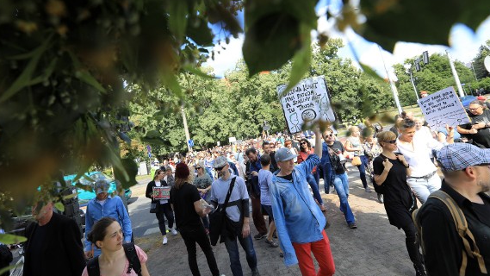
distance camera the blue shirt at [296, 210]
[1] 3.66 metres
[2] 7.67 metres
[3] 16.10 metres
1

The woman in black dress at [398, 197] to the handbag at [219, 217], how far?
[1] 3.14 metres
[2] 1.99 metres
2

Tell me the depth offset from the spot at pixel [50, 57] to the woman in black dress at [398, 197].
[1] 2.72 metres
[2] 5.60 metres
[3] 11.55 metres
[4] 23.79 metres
1

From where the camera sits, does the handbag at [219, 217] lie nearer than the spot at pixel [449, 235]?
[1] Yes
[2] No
2

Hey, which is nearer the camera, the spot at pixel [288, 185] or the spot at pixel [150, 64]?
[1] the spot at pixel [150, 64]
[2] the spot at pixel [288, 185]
1

